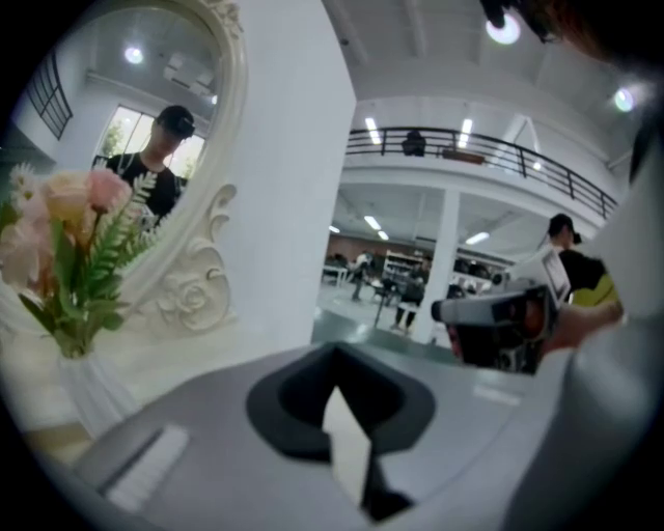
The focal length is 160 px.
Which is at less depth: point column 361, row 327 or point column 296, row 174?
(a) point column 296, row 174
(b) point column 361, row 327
(a) point column 296, row 174
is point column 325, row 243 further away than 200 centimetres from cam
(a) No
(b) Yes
(a) No
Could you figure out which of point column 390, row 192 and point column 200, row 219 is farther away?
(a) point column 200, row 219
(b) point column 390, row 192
(b) point column 390, row 192
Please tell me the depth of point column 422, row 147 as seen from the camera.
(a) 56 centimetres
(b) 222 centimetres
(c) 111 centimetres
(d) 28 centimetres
(b) 222 centimetres
